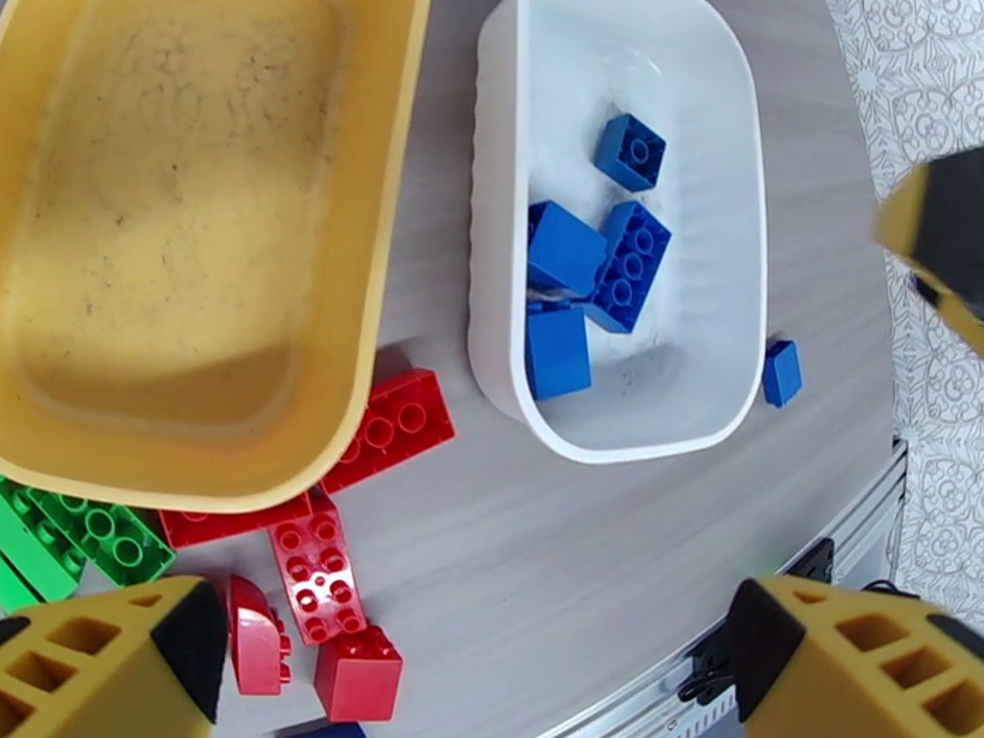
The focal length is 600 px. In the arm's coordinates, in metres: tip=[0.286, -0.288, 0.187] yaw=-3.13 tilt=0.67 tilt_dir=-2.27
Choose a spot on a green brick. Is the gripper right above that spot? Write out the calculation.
Green brick: pixel (17, 526)
Where the gripper would land: (309, 489)
Offset right in the image ~ -0.116 m
Offset up in the image ~ -0.024 m
Image right, in the arm's axes = (cos(yaw), sin(yaw)) = (cos(-3.13), sin(-3.13)) = (-1.000, -0.012)
Image up, in the arm's axes = (-sin(yaw), cos(yaw)) = (0.012, -1.000)
Move = offset right * image right + offset up * image up = -0.116 * (-1.000, -0.012) + (-0.024) * (0.012, -1.000) = (0.116, 0.025) m
Target = tip + move = (0.286, -0.288) + (0.116, 0.025) = (0.402, -0.263) m
Distance to move = sqrt(0.116**2 + 0.025**2) = 0.119 m
Lined up (within 0.02 m)? 0.119 >= 0.02, so no
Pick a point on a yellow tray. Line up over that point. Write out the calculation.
Yellow tray: pixel (174, 183)
Where the gripper would land: (309, 489)
Offset right in the image ~ -0.048 m
Offset up in the image ~ 0.116 m
Image right, in the arm's axes = (cos(yaw), sin(yaw)) = (cos(-3.13), sin(-3.13)) = (-1.000, -0.012)
Image up, in the arm's axes = (-sin(yaw), cos(yaw)) = (0.012, -1.000)
Move = offset right * image right + offset up * image up = -0.048 * (-1.000, -0.012) + 0.116 * (0.012, -1.000) = (0.049, -0.115) m
Target = tip + move = (0.286, -0.288) + (0.049, -0.115) = (0.335, -0.403) m
Distance to move = sqrt(0.049**2 + (-0.115)**2) = 0.125 m
Lined up already (within 0.02 m)? 0.125 >= 0.02, so no
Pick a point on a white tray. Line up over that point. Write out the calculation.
White tray: pixel (594, 40)
Where the gripper would land: (309, 489)
Offset right in the image ~ 0.167 m
Offset up in the image ~ 0.226 m
Image right, in the arm's axes = (cos(yaw), sin(yaw)) = (cos(-3.13), sin(-3.13)) = (-1.000, -0.012)
Image up, in the arm's axes = (-sin(yaw), cos(yaw)) = (0.012, -1.000)
Move = offset right * image right + offset up * image up = 0.167 * (-1.000, -0.012) + 0.226 * (0.012, -1.000) = (-0.164, -0.228) m
Target = tip + move = (0.286, -0.288) + (-0.164, -0.228) = (0.122, -0.516) m
Distance to move = sqrt((-0.164)**2 + (-0.228)**2) = 0.281 m
Lined up already (within 0.02 m)? 0.281 >= 0.02, so no
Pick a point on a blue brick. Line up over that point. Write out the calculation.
Blue brick: pixel (629, 153)
Where the gripper would land: (309, 489)
Offset right in the image ~ 0.176 m
Offset up in the image ~ 0.152 m
Image right, in the arm's axes = (cos(yaw), sin(yaw)) = (cos(-3.13), sin(-3.13)) = (-1.000, -0.012)
Image up, in the arm's axes = (-sin(yaw), cos(yaw)) = (0.012, -1.000)
Move = offset right * image right + offset up * image up = 0.176 * (-1.000, -0.012) + 0.152 * (0.012, -1.000) = (-0.174, -0.154) m
Target = tip + move = (0.286, -0.288) + (-0.174, -0.154) = (0.112, -0.442) m
Distance to move = sqrt((-0.174)**2 + (-0.154)**2) = 0.232 m
Lined up already (within 0.02 m)? 0.232 >= 0.02, so no
